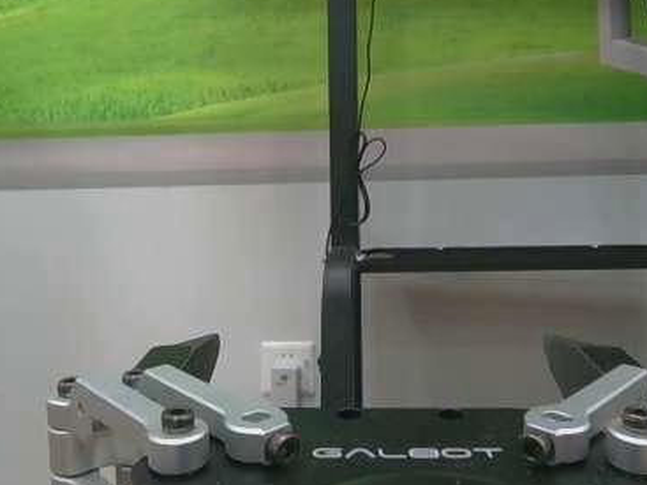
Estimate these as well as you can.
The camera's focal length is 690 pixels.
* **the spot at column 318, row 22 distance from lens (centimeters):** 109
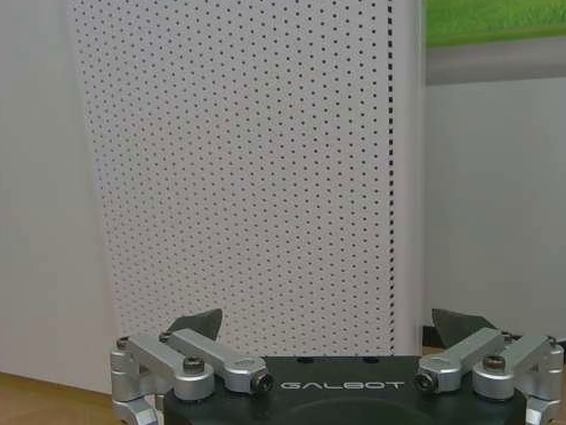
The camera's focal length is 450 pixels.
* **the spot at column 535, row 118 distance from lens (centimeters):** 97
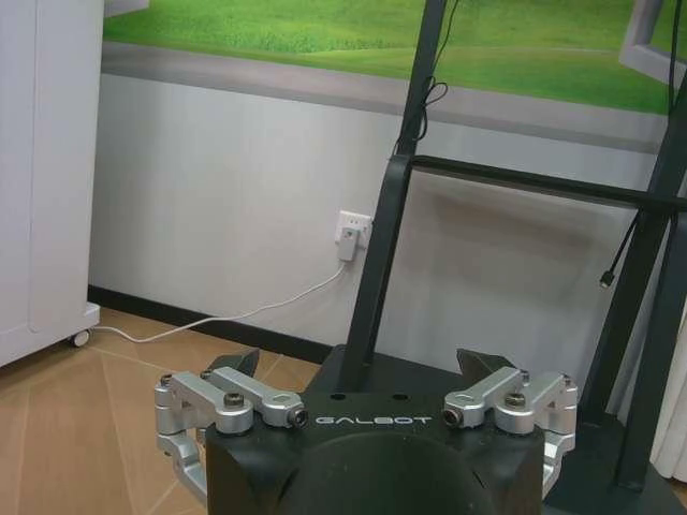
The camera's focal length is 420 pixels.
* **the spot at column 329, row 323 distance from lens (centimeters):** 115
